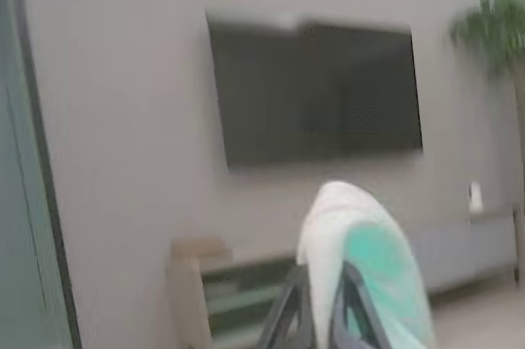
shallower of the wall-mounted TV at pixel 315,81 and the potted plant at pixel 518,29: The wall-mounted TV.
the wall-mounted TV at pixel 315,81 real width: 69 cm.
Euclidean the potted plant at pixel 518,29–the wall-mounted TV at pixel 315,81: 137 cm.
